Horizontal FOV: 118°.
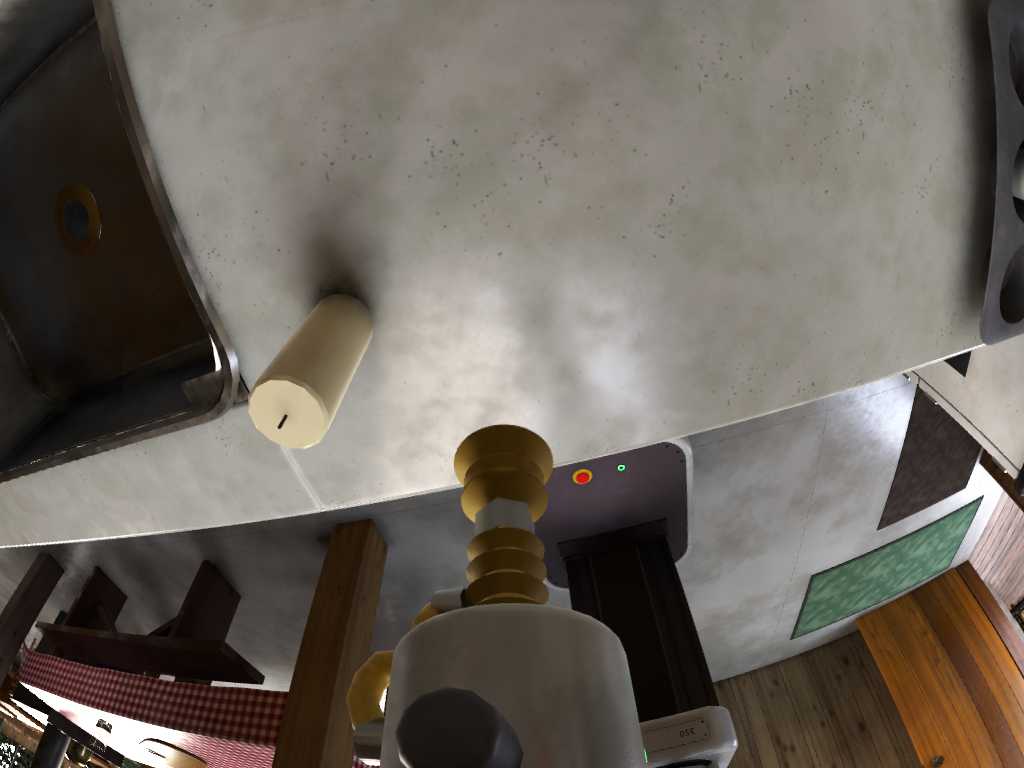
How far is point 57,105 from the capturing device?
0.29 meters

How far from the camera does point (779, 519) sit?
1702 mm

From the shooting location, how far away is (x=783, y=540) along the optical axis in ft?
5.82

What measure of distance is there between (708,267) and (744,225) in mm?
33

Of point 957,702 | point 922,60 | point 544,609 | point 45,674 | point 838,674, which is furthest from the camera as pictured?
point 838,674

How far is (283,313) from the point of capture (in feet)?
0.88

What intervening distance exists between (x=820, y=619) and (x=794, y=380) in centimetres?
276.4

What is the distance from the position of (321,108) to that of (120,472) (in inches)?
13.68

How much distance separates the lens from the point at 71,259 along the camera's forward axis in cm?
38.0

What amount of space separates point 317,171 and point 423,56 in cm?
8.1

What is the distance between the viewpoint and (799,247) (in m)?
0.26

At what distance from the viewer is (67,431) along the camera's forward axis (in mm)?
355

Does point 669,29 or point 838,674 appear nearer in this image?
point 669,29

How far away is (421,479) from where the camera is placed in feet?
1.10

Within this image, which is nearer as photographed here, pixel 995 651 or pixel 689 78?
pixel 689 78

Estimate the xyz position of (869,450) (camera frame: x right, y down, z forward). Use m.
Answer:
(1.375, 0.256, 1.551)

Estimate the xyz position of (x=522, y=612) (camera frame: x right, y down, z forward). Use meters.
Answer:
(0.001, 0.032, 0.065)

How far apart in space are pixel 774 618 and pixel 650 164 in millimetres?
2639

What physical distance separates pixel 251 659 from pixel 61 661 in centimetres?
109.0

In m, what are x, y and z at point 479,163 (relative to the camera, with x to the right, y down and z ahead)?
(-0.016, -0.111, 0.233)

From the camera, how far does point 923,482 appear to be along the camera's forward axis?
1676 mm

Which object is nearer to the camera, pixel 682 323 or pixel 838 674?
pixel 682 323

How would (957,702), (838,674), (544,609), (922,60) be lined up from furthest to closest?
1. (838,674)
2. (957,702)
3. (922,60)
4. (544,609)
